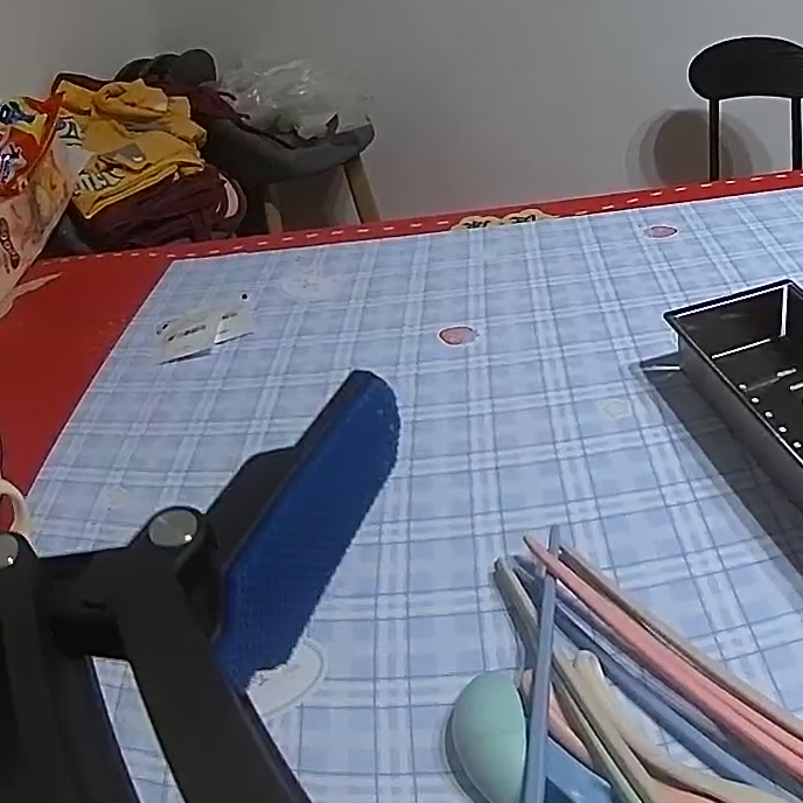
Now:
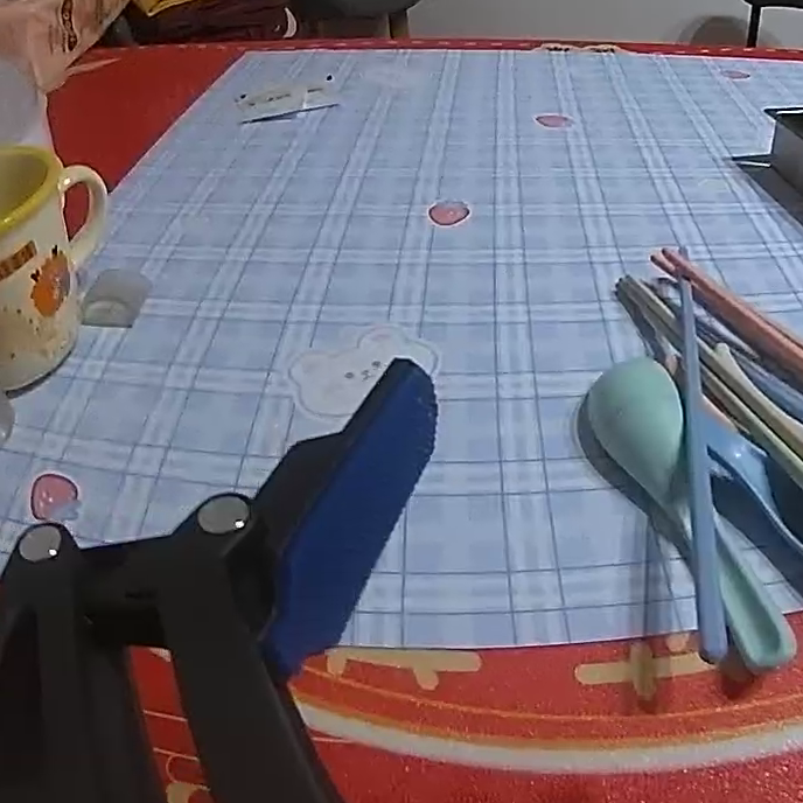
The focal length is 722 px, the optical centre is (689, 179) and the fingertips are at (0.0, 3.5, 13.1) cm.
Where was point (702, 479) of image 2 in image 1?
out of view
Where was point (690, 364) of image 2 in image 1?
[538, 689]
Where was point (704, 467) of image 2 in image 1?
out of view
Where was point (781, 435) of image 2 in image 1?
[622, 769]
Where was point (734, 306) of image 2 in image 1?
[608, 591]
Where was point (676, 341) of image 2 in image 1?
[535, 652]
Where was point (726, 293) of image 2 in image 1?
[604, 571]
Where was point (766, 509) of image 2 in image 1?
out of view
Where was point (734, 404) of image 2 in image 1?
[584, 728]
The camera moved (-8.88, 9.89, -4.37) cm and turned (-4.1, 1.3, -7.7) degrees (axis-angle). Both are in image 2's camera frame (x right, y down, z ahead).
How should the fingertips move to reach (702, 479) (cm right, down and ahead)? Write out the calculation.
In image 1: out of view, so can't triangulate
Depth by eye ≈ 22.5 cm
Right of the camera ≈ 0.4 cm
Down from the camera ≈ 10.0 cm
Offset = (right, down, depth) - fingertips = (0.4, 10.0, 22.5) - (0.0, 3.5, 13.1) = (0.4, 6.5, 9.4) cm
Would the fingertips close on that exact spot? no
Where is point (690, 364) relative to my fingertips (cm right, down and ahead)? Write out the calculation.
In image 1: (538, 689)
Lens distortion: too large to triangulate
Depth by eye ≈ 27.9 cm
Right of the camera ≈ 0.0 cm
Down from the camera ≈ 7.3 cm
Offset = (right, down, depth) - fingertips = (0.0, 7.3, 27.9) - (0.0, 3.5, 13.1) = (0.0, 3.8, 14.8) cm
Would the fingertips close on that exact spot? no
